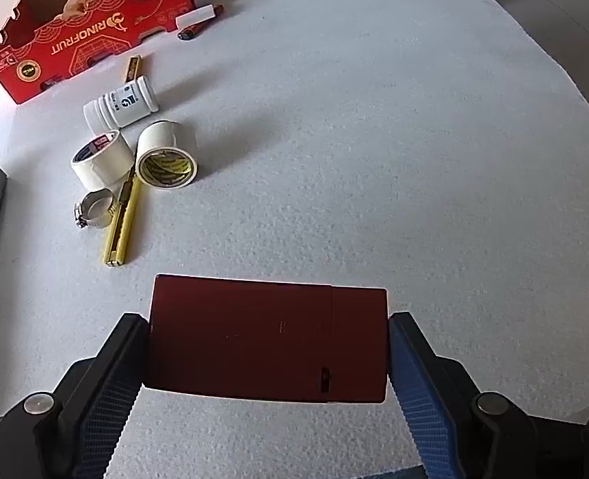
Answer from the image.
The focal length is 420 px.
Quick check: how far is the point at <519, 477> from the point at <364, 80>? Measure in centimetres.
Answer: 35.3
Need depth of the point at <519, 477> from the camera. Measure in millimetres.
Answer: 57
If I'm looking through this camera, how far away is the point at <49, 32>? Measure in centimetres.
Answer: 41.4
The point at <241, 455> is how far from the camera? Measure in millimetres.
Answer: 211
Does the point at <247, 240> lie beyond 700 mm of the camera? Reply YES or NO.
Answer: NO
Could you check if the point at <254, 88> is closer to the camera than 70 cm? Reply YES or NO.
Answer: YES
